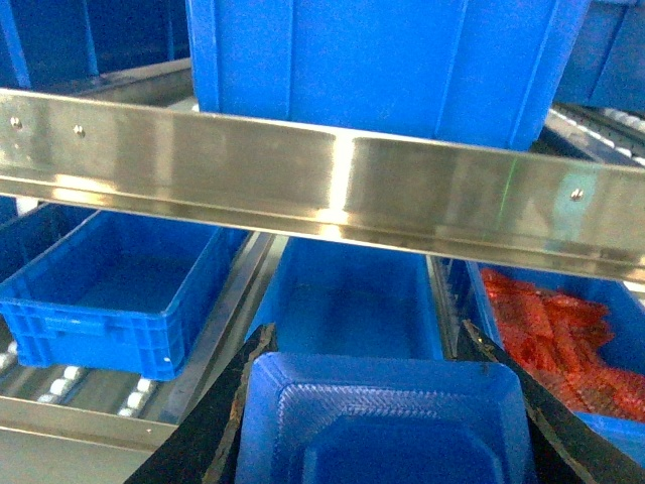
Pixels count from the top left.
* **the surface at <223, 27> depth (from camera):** 13.0 inches
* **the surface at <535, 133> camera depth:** 13.7 inches
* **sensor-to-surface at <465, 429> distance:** 2.6 inches
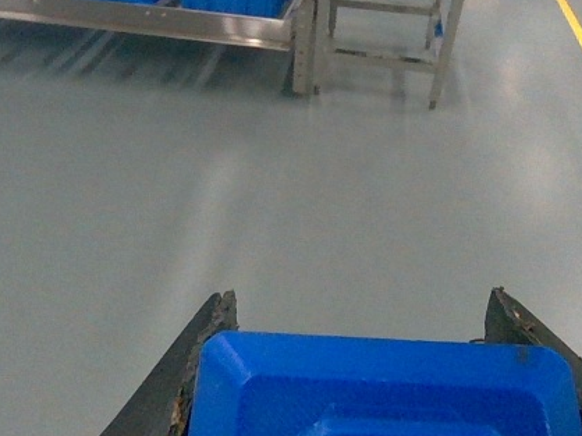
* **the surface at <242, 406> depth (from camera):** 2.7 inches
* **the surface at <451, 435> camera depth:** 2.4 inches
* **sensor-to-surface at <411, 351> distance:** 2.7 inches
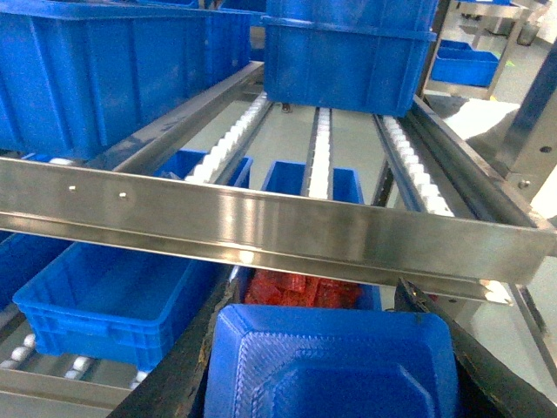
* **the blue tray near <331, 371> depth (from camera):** 2.3 inches
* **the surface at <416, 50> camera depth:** 27.3 inches
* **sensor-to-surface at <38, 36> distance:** 13.9 inches
